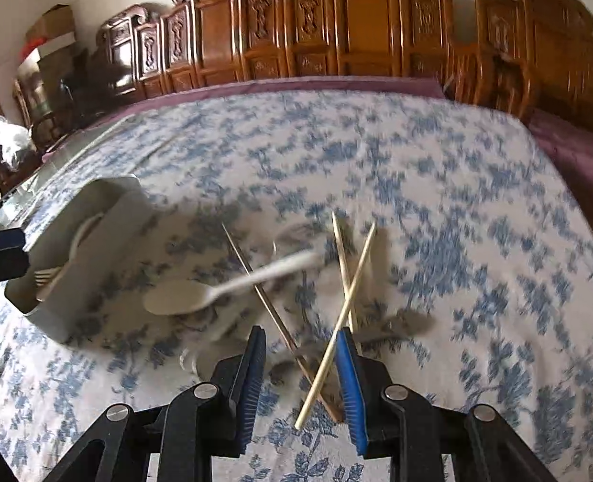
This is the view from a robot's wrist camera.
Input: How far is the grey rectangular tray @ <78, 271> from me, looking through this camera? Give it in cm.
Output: ~23.1 cm
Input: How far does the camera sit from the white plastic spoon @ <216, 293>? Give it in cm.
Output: ~24.1 cm
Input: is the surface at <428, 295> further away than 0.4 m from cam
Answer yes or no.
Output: no
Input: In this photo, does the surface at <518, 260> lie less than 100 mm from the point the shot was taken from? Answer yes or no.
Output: no
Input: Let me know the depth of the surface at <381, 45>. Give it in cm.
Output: ~97.7 cm
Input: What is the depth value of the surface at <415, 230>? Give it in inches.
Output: ~10.6 in
